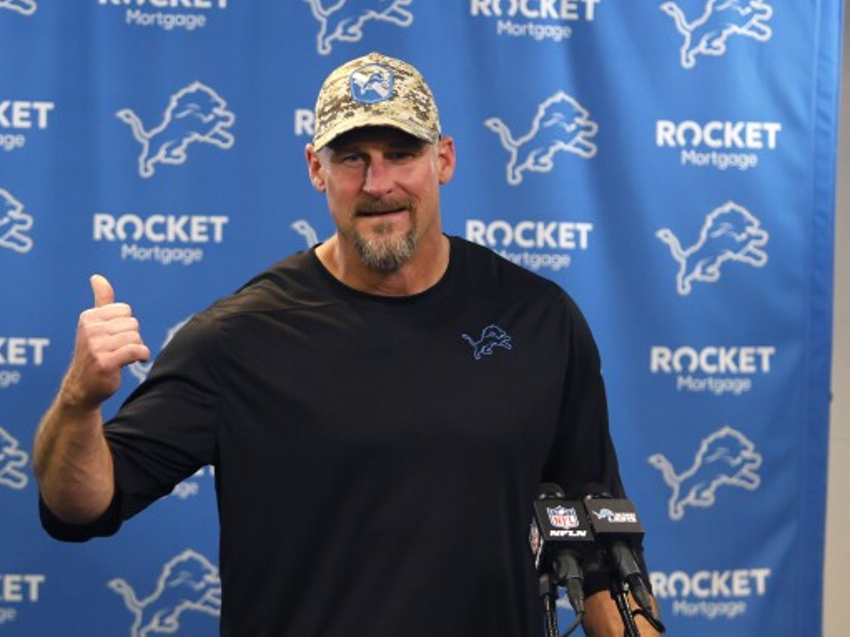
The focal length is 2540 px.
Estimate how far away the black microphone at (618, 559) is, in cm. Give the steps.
Edges: (601, 489), (630, 631)
Actual size across the line of sight ≈ 14.3 cm
Apparent size = sqrt((630 - 601)^2 + (631 - 489)^2) = 145 px
Depth = focal length * actual size / apparent size = 2540 * 14.3 / 145 = 250.5 cm
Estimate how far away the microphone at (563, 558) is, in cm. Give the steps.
Edges: (551, 483), (551, 616)
Actual size across the line of sight ≈ 13.1 cm
Apparent size = 616 - 483 = 133 px
Depth = focal length * actual size / apparent size = 2540 * 13.1 / 133 = 250.2 cm
